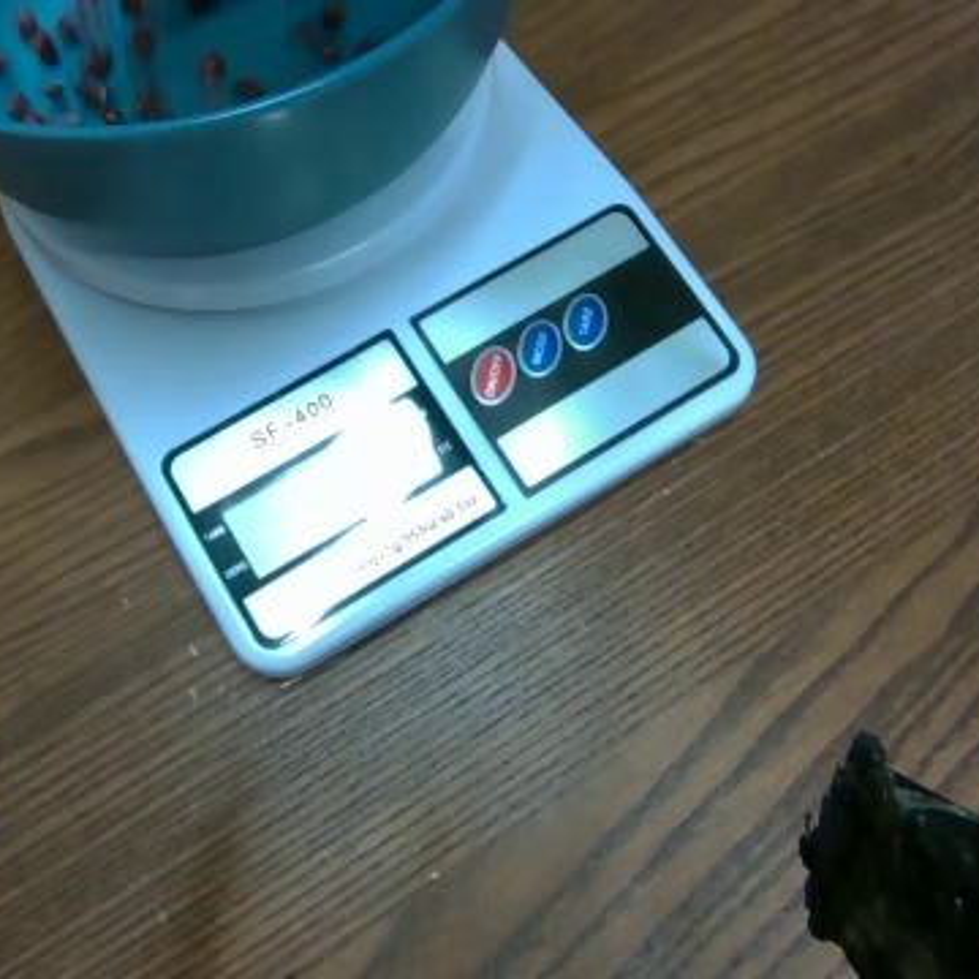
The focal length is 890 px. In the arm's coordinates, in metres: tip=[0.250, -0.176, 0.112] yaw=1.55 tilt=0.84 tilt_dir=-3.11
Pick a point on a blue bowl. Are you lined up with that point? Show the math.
Blue bowl: at (227, 178)
Going straight down, the gripper lands at: (438, 827)
Error right in the picture ≈ -0.038 m
Error up in the picture ≈ 0.116 m
Picture right, in the arm's axes = (cos(yaw), sin(yaw)) = (cos(1.55), sin(1.55)) = (0.021, 1.000)
Picture up, in the arm's axes = (-sin(yaw), cos(yaw)) = (-1.000, 0.021)
Move = error right × picture right + error up × picture up = -0.038 × (0.021, 1.000) + 0.116 × (-1.000, 0.021) = (-0.117, -0.036) m
Target = tip + move = (0.250, -0.176) + (-0.117, -0.036) = (0.133, -0.212) m
Distance to move = √((-0.117)² + (-0.036)²) = 0.122 m
Lined up (within 0.02 m)? 0.122 ≥ 0.02, so no
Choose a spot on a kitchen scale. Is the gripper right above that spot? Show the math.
Kitchen scale: at (390, 382)
Going straight down, the gripper lands at: (438, 827)
Error right in the picture ≈ -0.012 m
Error up in the picture ≈ 0.106 m
Picture right, in the arm's axes = (cos(yaw), sin(yaw)) = (cos(1.55), sin(1.55)) = (0.021, 1.000)
Picture up, in the arm's axes = (-sin(yaw), cos(yaw)) = (-1.000, 0.021)
Move = error right × picture right + error up × picture up = -0.012 × (0.021, 1.000) + 0.106 × (-1.000, 0.021) = (-0.106, -0.010) m
Target = tip + move = (0.250, -0.176) + (-0.106, -0.010) = (0.144, -0.186) m
Distance to move = √((-0.106)² + (-0.010)²) = 0.106 m
Lined up (within 0.02 m)? 0.106 ≥ 0.02, so no
